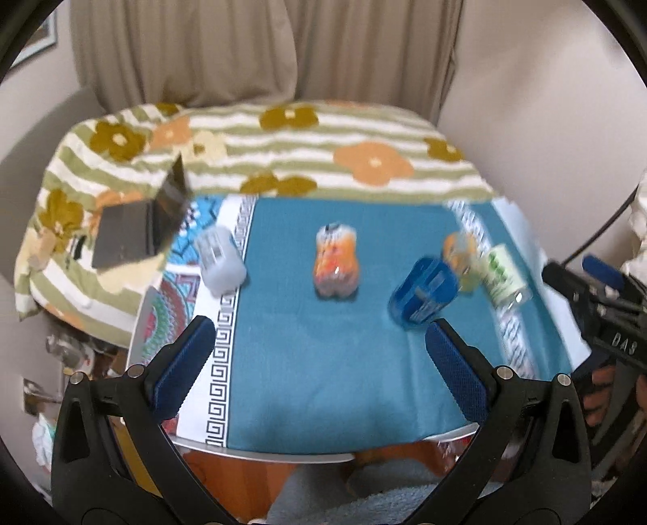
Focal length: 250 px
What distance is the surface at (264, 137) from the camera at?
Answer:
Around 90.1cm
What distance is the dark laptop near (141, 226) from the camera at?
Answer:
Around 61.5cm
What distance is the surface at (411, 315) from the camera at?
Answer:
Around 28.1cm
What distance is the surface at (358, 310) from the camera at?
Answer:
Around 32.3cm
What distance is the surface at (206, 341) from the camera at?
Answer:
Around 9.5cm
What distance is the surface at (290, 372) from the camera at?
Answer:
Around 26.7cm
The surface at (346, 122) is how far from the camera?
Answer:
Around 98.7cm
